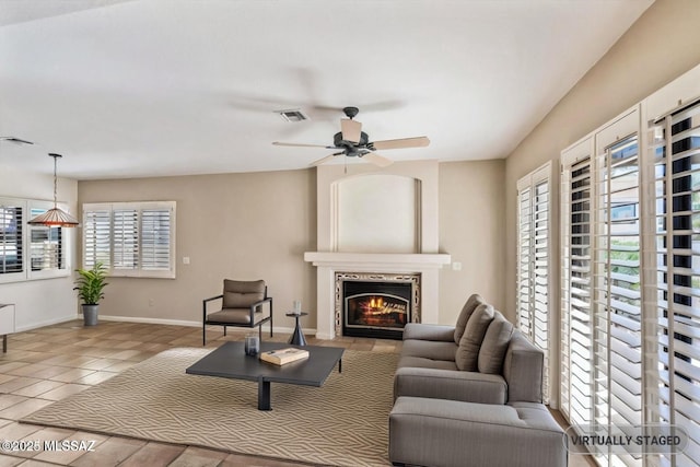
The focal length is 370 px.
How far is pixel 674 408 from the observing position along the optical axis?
1568 millimetres

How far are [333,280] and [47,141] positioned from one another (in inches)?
157

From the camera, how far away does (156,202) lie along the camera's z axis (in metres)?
6.57

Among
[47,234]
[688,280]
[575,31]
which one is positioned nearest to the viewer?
[688,280]

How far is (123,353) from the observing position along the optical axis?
482cm

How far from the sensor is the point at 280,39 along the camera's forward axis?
209cm

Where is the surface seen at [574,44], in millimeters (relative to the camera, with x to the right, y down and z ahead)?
(1321, -1112, 2154)

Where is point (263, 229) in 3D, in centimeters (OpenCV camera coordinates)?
(-146, -7, 616)

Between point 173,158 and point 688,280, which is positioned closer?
point 688,280

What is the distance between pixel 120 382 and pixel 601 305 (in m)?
4.35

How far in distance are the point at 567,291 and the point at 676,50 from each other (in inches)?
69.5

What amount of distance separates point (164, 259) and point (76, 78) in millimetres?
4502

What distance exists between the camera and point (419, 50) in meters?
2.23

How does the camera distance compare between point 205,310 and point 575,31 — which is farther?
point 205,310

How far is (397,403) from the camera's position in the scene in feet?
7.65

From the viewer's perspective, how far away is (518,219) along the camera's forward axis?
4.38 metres

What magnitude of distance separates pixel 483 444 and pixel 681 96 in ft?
6.39

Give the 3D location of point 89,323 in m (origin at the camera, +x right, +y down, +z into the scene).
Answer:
(-4.52, 1.55, 6.35)

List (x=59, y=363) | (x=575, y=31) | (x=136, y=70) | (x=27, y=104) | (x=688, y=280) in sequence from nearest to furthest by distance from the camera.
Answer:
(x=688, y=280), (x=575, y=31), (x=136, y=70), (x=27, y=104), (x=59, y=363)

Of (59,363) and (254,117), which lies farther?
(59,363)

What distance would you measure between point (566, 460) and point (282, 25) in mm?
2811

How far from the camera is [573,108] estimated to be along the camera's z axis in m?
2.79

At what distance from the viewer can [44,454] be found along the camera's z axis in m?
2.56
